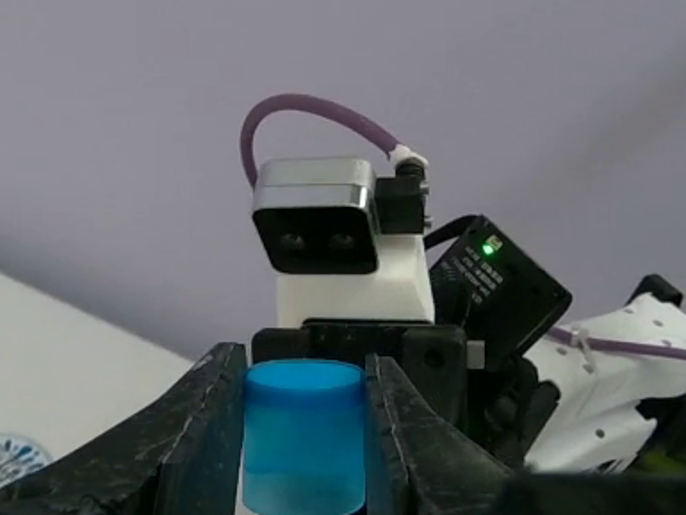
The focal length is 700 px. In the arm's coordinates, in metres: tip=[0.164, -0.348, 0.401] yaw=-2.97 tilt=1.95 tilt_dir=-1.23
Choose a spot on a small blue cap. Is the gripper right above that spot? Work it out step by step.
Small blue cap: pixel (289, 384)
Going straight down, the gripper lands: below the image
Offset right in the image: about -0.005 m
Offset up in the image: about -0.016 m (measured in the arm's xy plane; from this camera angle, the point appears above the landing spot)
Image right, in the arm's axes = (cos(yaw), sin(yaw)) = (cos(-2.97), sin(-2.97)) = (-0.985, -0.171)
Image up, in the arm's axes = (-sin(yaw), cos(yaw)) = (0.171, -0.985)
Move = offset right * image right + offset up * image up = -0.005 * (-0.985, -0.171) + (-0.016) * (0.171, -0.985) = (0.002, 0.017) m
Target = tip + move = (0.164, -0.348) + (0.002, 0.017) = (0.166, -0.331) m
Length of the move = sqrt(0.002^2 + 0.017^2) = 0.017 m
Lined up (within 0.02 m)? 0.017 < 0.02, so yes
